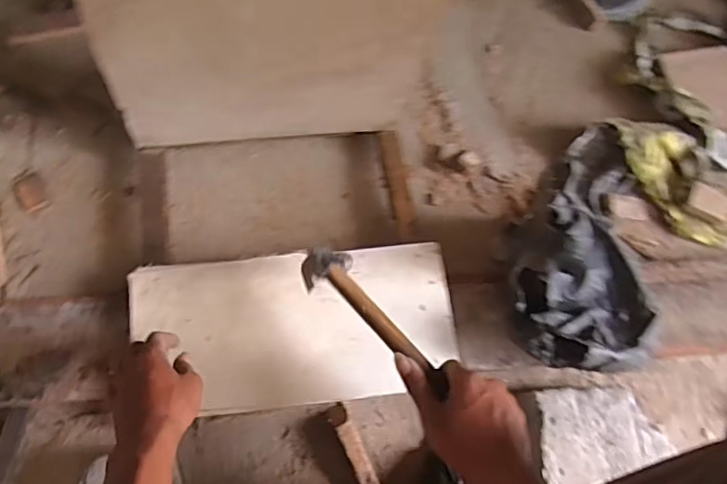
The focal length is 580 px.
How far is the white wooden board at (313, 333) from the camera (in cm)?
66.1
